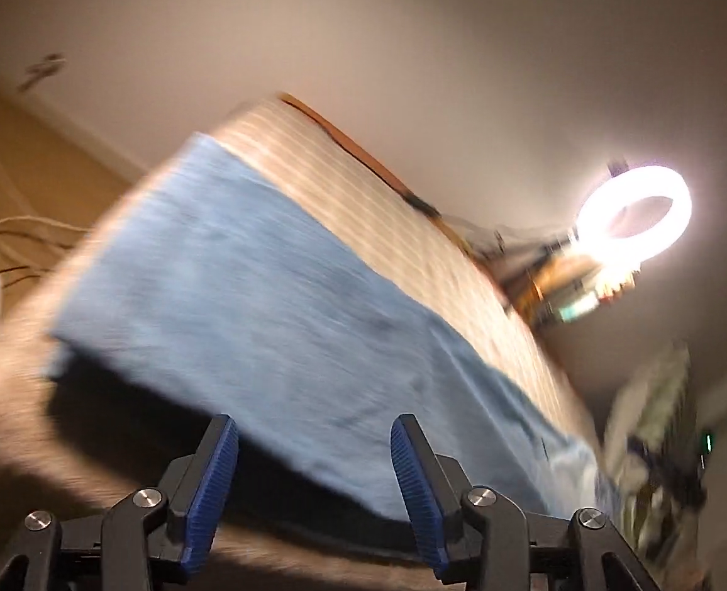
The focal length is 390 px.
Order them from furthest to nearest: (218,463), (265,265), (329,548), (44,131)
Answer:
(44,131) > (265,265) > (329,548) > (218,463)

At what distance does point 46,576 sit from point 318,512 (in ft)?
0.445

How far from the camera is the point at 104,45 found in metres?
0.442

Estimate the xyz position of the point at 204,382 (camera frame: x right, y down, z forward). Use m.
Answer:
(-0.065, 0.036, 0.148)

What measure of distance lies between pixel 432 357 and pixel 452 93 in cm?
42.9

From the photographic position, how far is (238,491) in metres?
0.141

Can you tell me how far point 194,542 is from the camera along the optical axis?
6.2 cm

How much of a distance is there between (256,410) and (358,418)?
0.069 meters

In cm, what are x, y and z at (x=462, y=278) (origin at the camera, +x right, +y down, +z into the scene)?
(14.2, -2.5, 54.6)

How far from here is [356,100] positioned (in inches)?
21.49

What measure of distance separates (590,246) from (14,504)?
0.822m

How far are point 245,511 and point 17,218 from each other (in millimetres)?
524

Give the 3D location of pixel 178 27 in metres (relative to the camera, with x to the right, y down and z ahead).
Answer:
(-0.267, -0.426, 0.448)

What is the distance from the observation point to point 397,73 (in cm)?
51.6

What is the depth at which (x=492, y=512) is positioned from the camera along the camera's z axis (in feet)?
0.233

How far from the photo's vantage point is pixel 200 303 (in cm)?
17.5

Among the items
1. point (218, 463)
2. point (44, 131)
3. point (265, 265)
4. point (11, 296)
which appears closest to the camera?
point (218, 463)

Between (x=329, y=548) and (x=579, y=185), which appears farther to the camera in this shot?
(x=579, y=185)

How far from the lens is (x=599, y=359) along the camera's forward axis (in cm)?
80.7

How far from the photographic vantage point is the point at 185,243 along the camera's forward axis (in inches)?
7.63

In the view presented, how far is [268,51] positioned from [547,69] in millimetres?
429

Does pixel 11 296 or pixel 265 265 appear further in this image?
pixel 11 296

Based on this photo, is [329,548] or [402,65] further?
[402,65]
